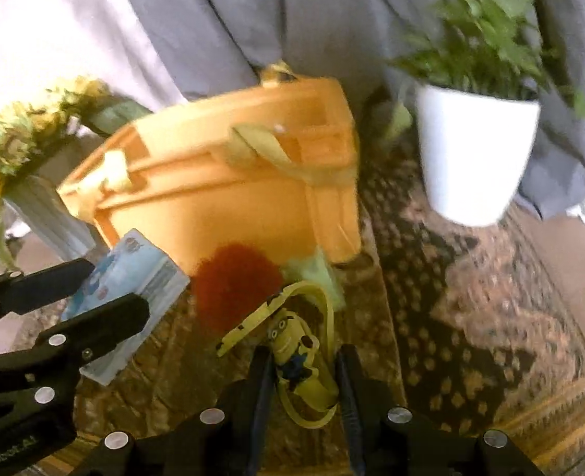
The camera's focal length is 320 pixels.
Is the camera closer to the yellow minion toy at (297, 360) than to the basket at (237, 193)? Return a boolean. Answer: true
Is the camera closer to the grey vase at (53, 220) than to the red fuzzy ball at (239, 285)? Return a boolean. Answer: false
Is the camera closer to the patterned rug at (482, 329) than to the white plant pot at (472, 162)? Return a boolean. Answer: true
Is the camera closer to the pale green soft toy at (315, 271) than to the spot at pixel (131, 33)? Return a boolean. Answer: true
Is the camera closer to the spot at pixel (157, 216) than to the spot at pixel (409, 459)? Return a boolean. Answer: false
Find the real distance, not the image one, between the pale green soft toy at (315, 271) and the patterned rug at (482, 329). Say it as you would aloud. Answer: fifteen centimetres
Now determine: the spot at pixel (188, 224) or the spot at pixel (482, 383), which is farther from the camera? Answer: the spot at pixel (188, 224)
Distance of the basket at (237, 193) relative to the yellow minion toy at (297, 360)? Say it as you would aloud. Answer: nineteen centimetres
